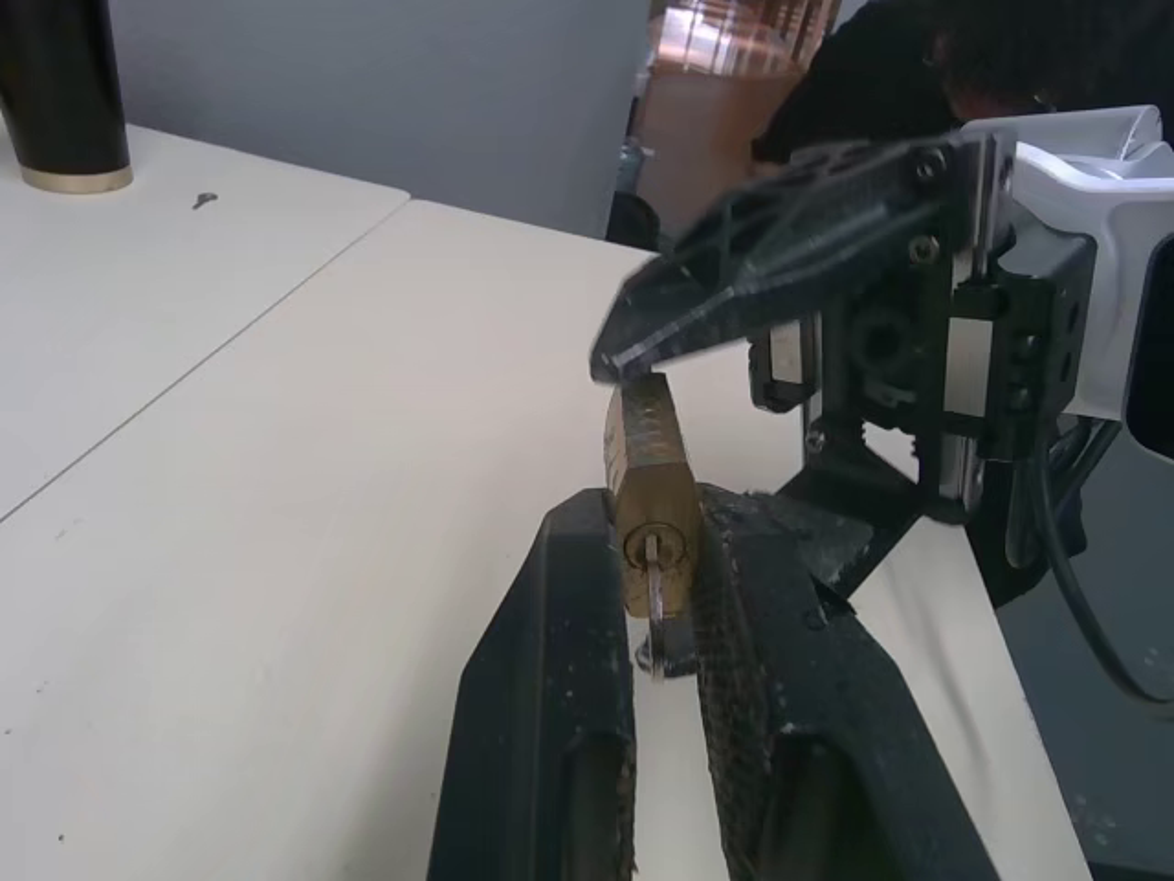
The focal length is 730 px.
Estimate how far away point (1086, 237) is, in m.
0.14
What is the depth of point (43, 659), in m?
0.22
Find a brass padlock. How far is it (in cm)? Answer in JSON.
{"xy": [646, 481], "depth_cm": 9.0}
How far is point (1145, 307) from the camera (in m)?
0.13
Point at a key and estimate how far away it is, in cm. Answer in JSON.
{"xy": [655, 613], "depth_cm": 9.2}
